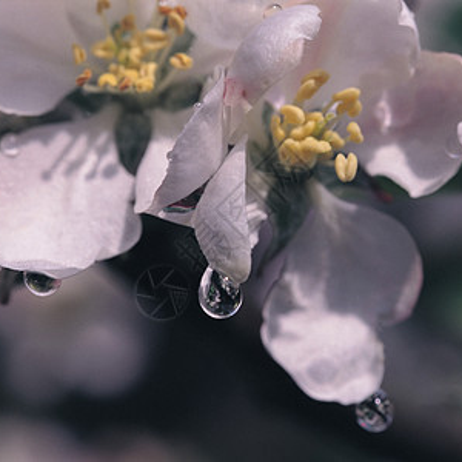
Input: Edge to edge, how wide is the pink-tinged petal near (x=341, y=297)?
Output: 0.5 inches
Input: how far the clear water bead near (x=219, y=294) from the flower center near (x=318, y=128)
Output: 0.7 inches
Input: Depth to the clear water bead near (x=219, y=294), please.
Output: 4.1 inches
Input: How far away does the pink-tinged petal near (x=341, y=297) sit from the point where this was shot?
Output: 4.5 inches
